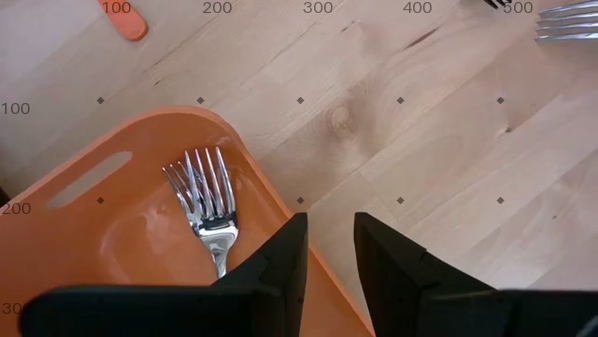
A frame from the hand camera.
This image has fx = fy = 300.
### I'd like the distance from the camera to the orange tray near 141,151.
15.5 cm.

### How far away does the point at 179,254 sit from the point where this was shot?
I'd estimate 20.5 cm.

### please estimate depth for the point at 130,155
15.3 cm or so.

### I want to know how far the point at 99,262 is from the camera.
Looks like 19.8 cm.

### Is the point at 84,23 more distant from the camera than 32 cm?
No

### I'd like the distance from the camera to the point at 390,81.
I'd say 21.0 cm.

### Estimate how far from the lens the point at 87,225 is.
Looks like 18.1 cm.

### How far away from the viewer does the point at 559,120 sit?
Close to 21.5 cm.

